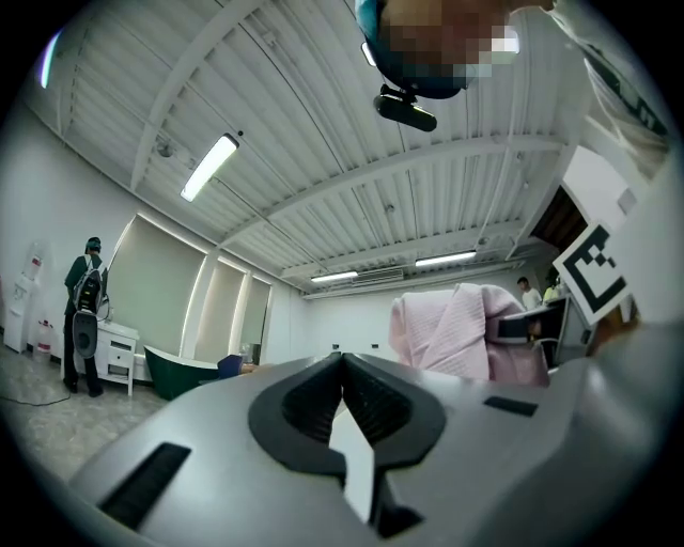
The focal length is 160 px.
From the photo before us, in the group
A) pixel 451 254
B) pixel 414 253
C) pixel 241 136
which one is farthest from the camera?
pixel 414 253

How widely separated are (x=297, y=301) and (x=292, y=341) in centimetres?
129.3

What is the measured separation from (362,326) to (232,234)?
3983 millimetres

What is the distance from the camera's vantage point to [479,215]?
221.0 cm

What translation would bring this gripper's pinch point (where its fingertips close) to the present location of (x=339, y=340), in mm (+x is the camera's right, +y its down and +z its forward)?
(-57, 1994, 4553)

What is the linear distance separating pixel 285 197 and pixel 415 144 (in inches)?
70.41

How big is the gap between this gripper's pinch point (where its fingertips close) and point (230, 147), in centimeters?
184.7

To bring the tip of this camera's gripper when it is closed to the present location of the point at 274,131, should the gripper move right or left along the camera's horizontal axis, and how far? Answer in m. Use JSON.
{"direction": "left", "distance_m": 0.701}

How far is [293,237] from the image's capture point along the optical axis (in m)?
3.042

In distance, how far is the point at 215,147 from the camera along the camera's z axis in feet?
3.405

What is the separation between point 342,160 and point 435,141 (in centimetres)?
107.4

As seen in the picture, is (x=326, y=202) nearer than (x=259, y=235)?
Yes

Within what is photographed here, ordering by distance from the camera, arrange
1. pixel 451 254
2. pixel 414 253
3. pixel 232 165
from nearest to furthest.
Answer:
pixel 232 165
pixel 451 254
pixel 414 253

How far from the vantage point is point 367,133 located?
4.365ft

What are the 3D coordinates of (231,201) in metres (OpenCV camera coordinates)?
(-1.705, -1.119, 2.102)

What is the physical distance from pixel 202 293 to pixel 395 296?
15.312ft

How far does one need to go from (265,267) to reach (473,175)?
4504 mm

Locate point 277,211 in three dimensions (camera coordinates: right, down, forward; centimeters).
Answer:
(-90.9, -88.9, 213.0)

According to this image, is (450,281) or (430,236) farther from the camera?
(450,281)

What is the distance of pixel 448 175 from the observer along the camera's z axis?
168.4cm

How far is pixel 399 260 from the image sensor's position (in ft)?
12.273

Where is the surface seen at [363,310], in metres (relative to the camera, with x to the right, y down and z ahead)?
(0.682, 1.114, 4.677)

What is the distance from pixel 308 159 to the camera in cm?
161.9

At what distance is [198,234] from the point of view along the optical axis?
8.008 ft

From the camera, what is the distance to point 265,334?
12.796ft

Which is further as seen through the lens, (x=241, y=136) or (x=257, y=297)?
(x=257, y=297)

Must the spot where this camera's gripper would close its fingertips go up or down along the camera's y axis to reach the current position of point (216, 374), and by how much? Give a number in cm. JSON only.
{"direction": "down", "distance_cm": 160.0}
